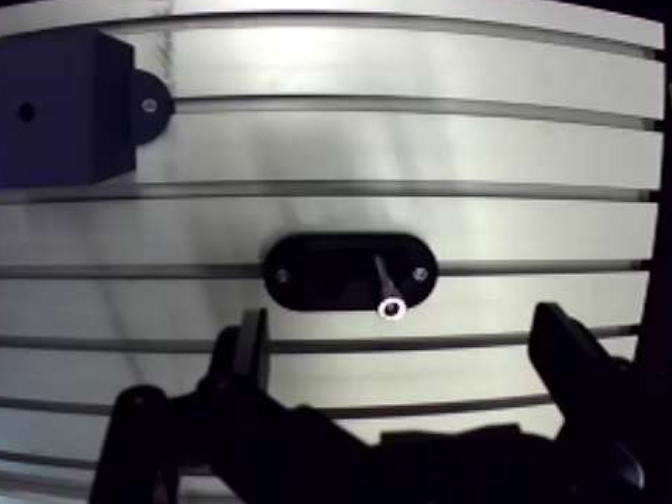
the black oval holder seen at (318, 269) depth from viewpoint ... 31.2 centimetres
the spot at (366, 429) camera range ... 36.1 centimetres
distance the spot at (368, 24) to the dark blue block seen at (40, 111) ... 18.9 centimetres
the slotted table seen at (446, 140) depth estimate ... 31.7 centimetres
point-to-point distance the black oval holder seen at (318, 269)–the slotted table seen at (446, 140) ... 10.8 centimetres
